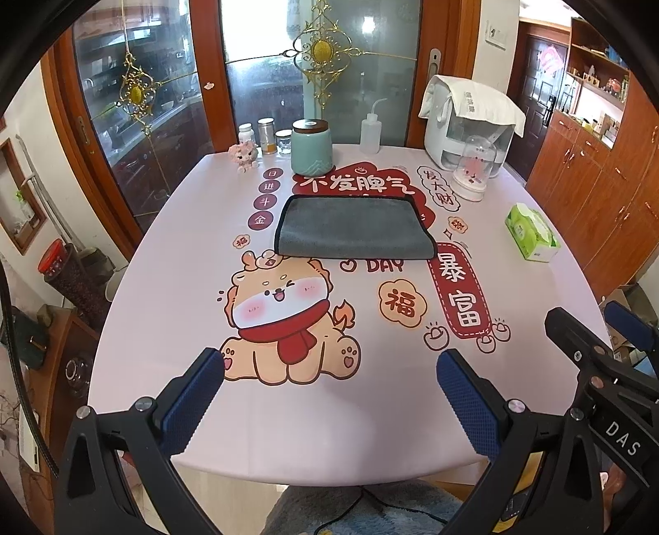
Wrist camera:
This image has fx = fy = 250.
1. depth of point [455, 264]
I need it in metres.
approx. 0.450 m
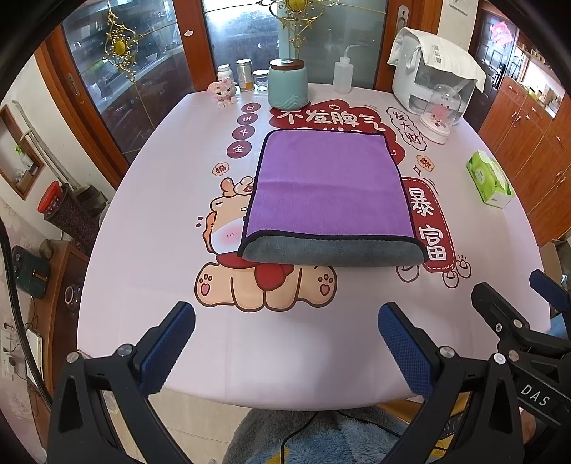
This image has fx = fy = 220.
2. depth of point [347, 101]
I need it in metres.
approx. 0.557 m
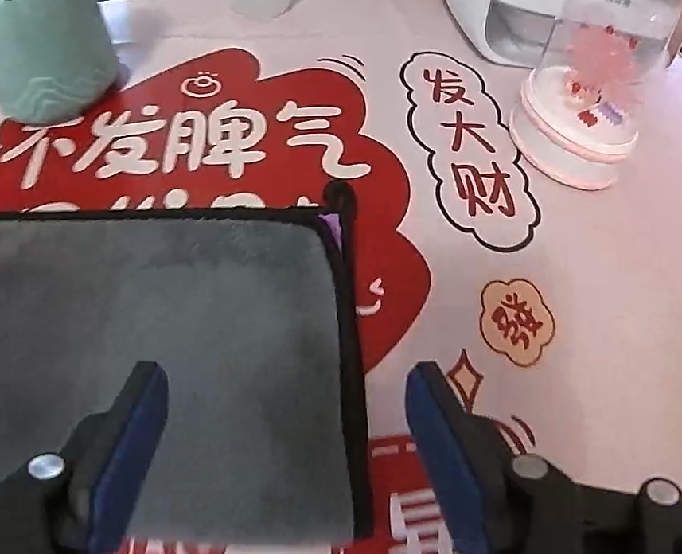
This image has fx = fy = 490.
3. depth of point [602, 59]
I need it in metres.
approx. 0.284 m
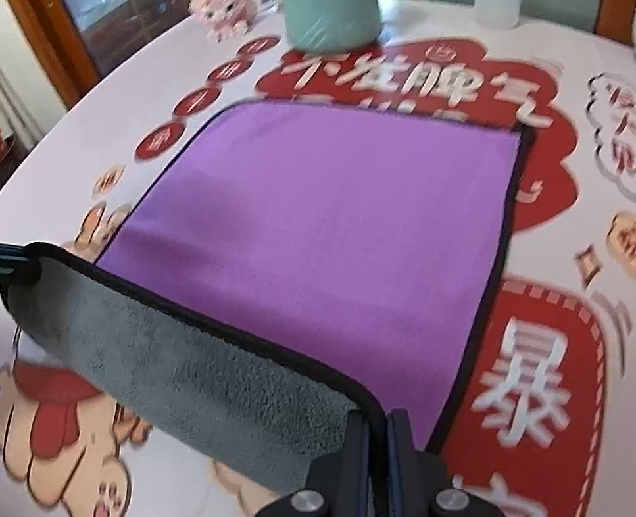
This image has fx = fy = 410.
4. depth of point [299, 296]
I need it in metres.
approx. 0.242 m
